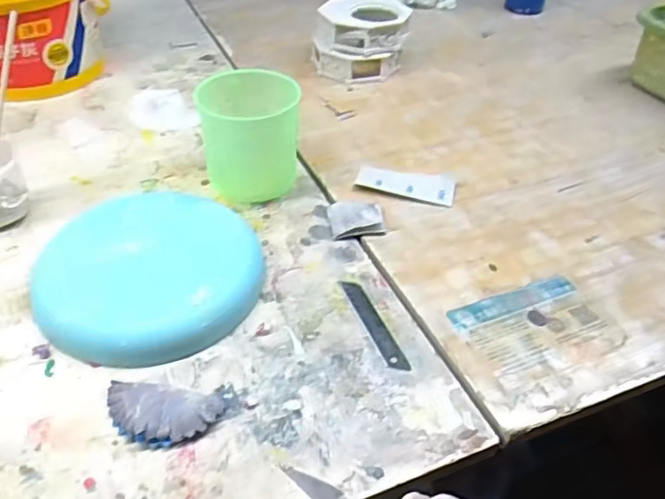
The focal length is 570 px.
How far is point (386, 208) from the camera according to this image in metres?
0.558

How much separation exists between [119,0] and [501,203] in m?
0.736

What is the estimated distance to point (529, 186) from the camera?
23.42 inches

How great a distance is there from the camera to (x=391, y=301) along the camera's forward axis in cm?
47.5

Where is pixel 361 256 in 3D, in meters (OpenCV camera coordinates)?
(0.026, 0.006, 0.513)

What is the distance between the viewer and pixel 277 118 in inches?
20.97

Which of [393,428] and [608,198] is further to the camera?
[608,198]

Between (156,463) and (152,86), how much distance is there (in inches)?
20.70

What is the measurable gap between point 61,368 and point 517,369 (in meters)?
0.333

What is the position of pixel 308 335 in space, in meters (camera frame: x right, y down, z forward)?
(-0.019, 0.066, 0.444)

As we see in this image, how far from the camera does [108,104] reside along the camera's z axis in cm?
69.9

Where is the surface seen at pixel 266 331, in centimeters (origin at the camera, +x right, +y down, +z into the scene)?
(-5.2, 6.3, 44.5)

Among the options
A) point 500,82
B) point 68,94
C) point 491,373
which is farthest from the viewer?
point 500,82

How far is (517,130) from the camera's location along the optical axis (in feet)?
2.262

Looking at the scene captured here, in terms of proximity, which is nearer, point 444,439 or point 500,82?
point 444,439

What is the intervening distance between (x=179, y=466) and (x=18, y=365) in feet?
0.496

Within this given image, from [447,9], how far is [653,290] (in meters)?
0.645

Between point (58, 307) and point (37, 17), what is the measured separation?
0.401 m

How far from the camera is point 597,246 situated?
536mm

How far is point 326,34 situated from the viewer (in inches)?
29.39

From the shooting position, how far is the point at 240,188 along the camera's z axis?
55.3cm

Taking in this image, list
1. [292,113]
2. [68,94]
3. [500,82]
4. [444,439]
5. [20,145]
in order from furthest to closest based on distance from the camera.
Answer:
1. [500,82]
2. [68,94]
3. [20,145]
4. [292,113]
5. [444,439]
